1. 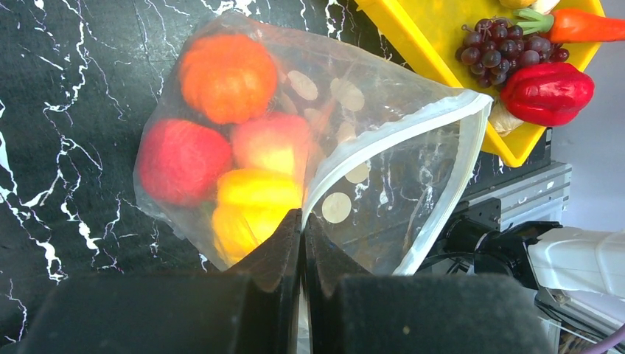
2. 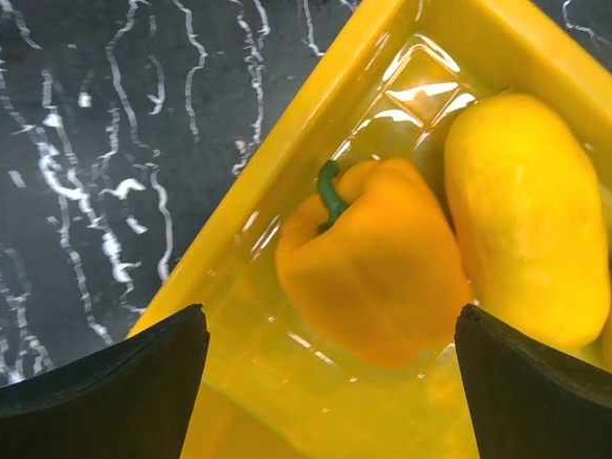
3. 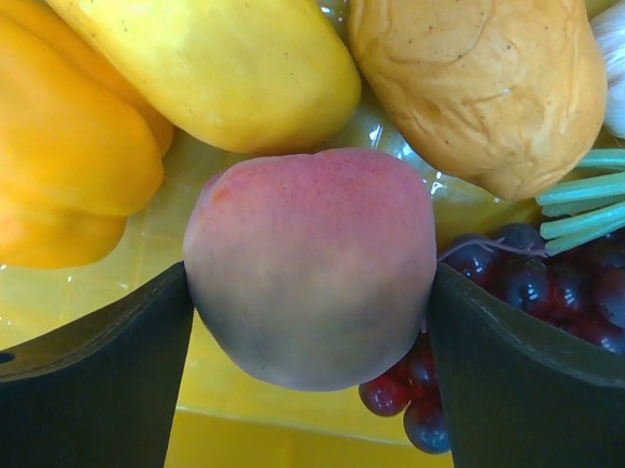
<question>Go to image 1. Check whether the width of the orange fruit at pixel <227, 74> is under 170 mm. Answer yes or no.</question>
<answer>Yes</answer>
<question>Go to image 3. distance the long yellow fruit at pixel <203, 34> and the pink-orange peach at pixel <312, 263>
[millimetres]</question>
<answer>63 mm</answer>
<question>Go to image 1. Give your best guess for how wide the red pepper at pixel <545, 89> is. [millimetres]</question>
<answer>Best guess: 90 mm.</answer>
